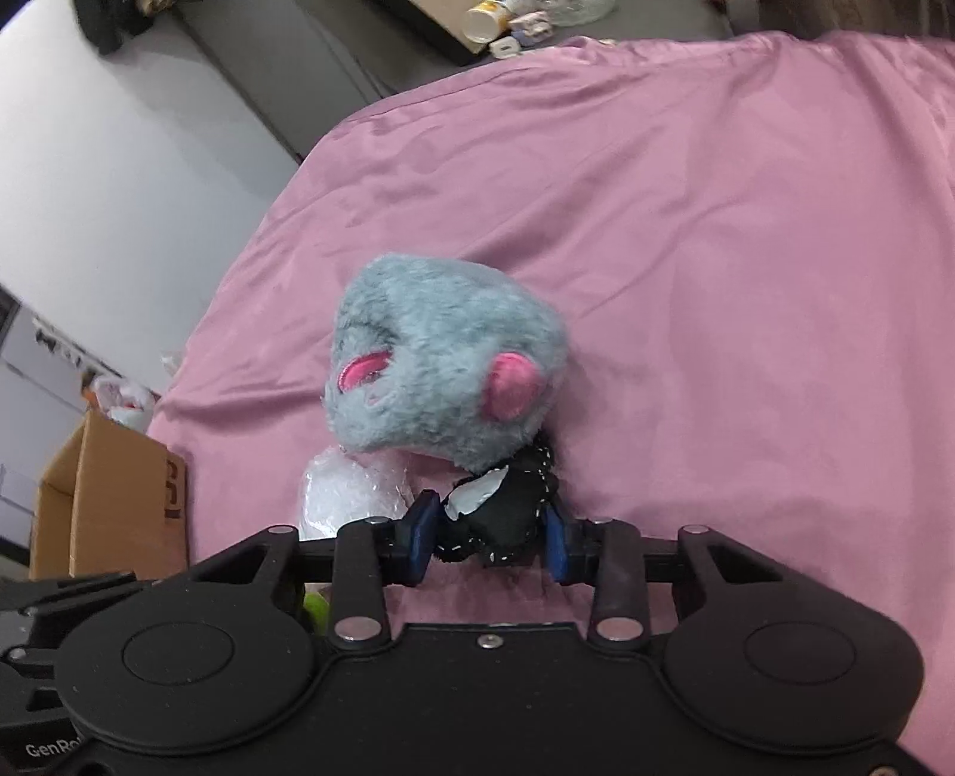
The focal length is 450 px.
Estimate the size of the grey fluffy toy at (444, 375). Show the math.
True size ≈ 6.5 cm
Endpoints: (431, 455), (464, 261)
Apparent size = √((464 − 431)² + (455 − 261)²) = 197 px
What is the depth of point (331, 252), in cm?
31.3
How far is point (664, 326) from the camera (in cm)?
17.1
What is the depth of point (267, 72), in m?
0.97
